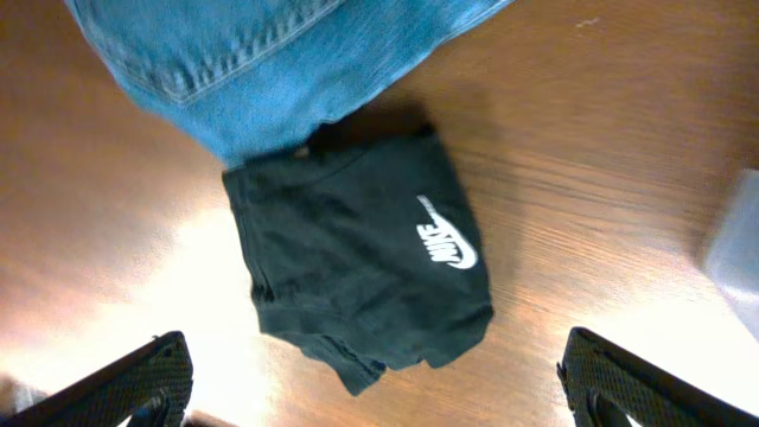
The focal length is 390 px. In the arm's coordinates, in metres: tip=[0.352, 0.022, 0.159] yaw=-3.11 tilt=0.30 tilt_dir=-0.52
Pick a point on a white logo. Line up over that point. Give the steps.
White logo: pixel (448, 248)
Going straight down, the gripper lands at: (438, 209)
Gap right in the image ~ 0.006 m
Gap up in the image ~ -0.024 m
Image right, in the arm's axes = (cos(yaw), sin(yaw)) = (cos(-3.11), sin(-3.11)) = (-1.000, -0.032)
Image up, in the arm's axes = (-sin(yaw), cos(yaw)) = (0.032, -1.000)
Move = gap right * image right + gap up * image up = 0.006 * (-1.000, -0.032) + (-0.024) * (0.032, -1.000) = (-0.007, 0.024) m
Goal = tip + move = (0.352, 0.022) + (-0.007, 0.024) = (0.345, 0.046) m
Length of the move = sqrt((-0.007)**2 + 0.024**2) = 0.025 m
Lined up to begin with (within 0.02 m)? 0.025 >= 0.02, so no
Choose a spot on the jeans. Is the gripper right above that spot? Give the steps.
Jeans: pixel (254, 70)
Going straight down, the gripper lands at: (438, 209)
Gap right in the image ~ -0.100 m
Gap up in the image ~ 0.072 m
Image right, in the arm's axes = (cos(yaw), sin(yaw)) = (cos(-3.11), sin(-3.11)) = (-1.000, -0.032)
Image up, in the arm's axes = (-sin(yaw), cos(yaw)) = (0.032, -1.000)
Move = gap right * image right + gap up * image up = -0.100 * (-1.000, -0.032) + 0.072 * (0.032, -1.000) = (0.102, -0.069) m
Goal = tip + move = (0.352, 0.022) + (0.102, -0.069) = (0.454, -0.047) m
Length of the move = sqrt(0.102**2 + (-0.069)**2) = 0.123 m
Lined up (within 0.02 m)? 0.123 >= 0.02, so no
